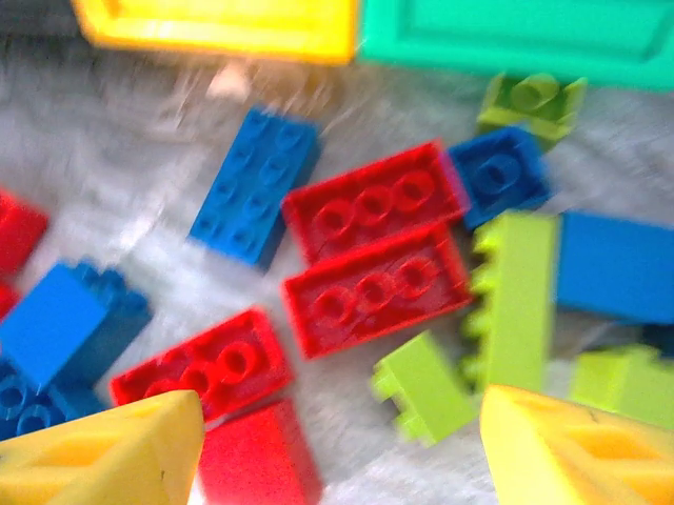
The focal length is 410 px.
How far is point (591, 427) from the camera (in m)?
0.070
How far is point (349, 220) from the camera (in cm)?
15.9
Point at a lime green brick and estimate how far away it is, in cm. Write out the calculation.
Location: (413, 376)
Endpoints: (394, 351), (447, 435)
Size in pixels = √((447 − 394)² + (435 − 351)²) = 99 px
True size ≈ 3.1 cm
Depth = focal length × true size / size in pixels = 410 × 3.1 / 99 = 12.8 cm
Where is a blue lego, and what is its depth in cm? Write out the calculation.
Location: (275, 152)
Endpoints: (226, 255), (288, 119)
Size in pixels = √((288 − 226)² + (255 − 119)²) = 149 px
True size ≈ 6.2 cm
Depth = focal length × true size / size in pixels = 410 × 6.2 / 149 = 17.1 cm
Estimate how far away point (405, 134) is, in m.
0.186
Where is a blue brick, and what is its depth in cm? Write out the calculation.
Location: (71, 326)
Endpoints: (33, 289), (111, 363)
Size in pixels = √((111 − 33)² + (363 − 289)²) = 108 px
True size ≈ 4.3 cm
Depth = focal length × true size / size in pixels = 410 × 4.3 / 108 = 16.3 cm
